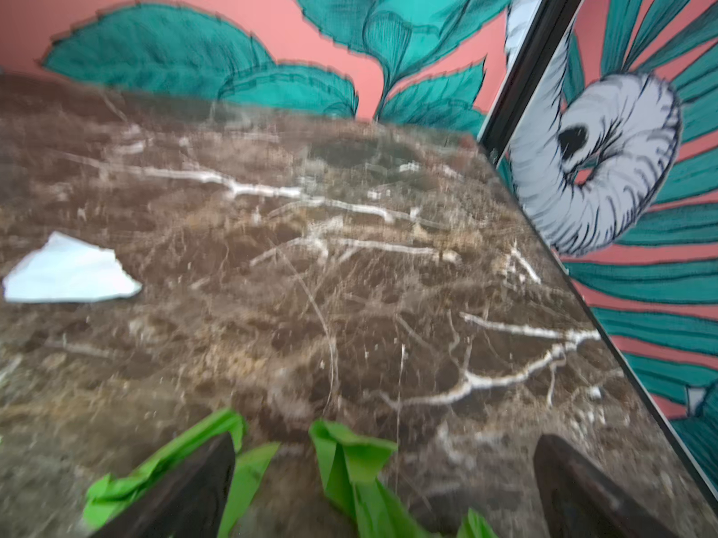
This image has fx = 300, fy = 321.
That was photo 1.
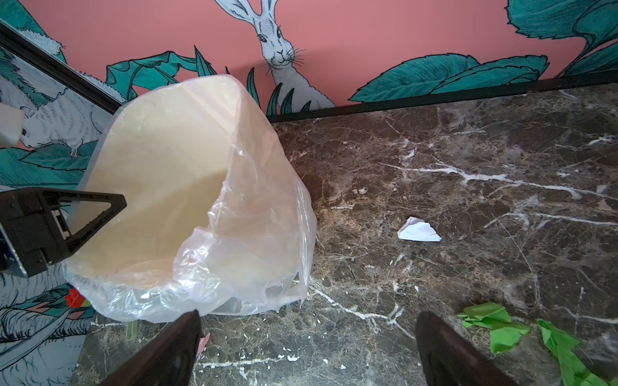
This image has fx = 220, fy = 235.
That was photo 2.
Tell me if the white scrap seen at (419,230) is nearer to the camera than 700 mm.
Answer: Yes.
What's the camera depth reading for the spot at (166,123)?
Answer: 299 mm.
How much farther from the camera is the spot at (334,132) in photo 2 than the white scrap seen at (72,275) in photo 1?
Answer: 290 mm.
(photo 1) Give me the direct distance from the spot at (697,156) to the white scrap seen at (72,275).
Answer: 443 mm.
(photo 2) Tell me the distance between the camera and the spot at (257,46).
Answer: 417 mm.
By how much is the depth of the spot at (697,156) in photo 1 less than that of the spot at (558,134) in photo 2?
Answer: 116 mm.
